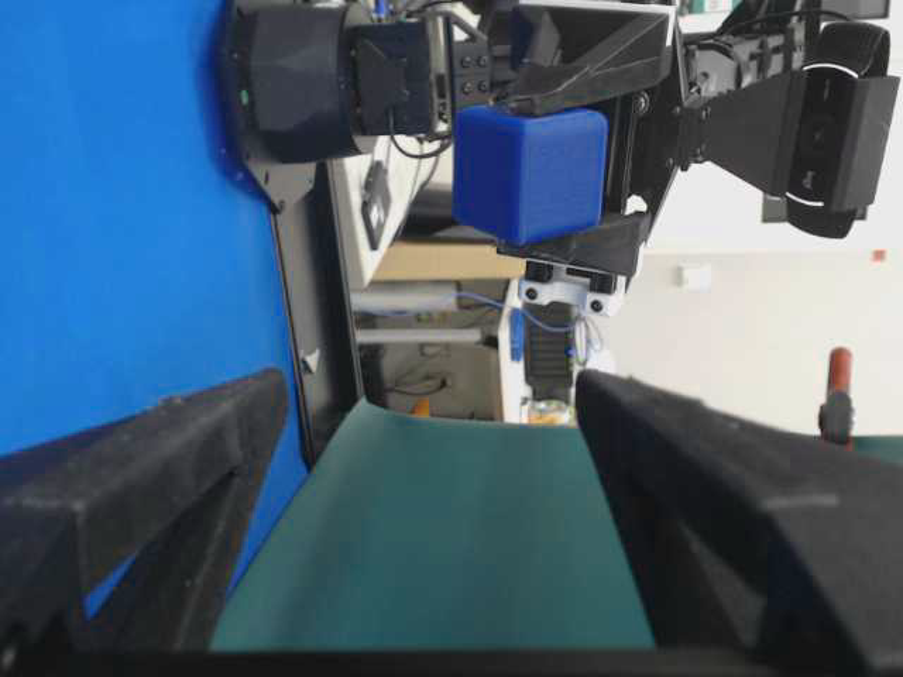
Quick check: the block at (529,172) wider than 9 centimeters?
Answer: no
How much distance separates the camera from the block at (529,172)?
Answer: The camera is 30.1 centimeters from the block at (529,172).
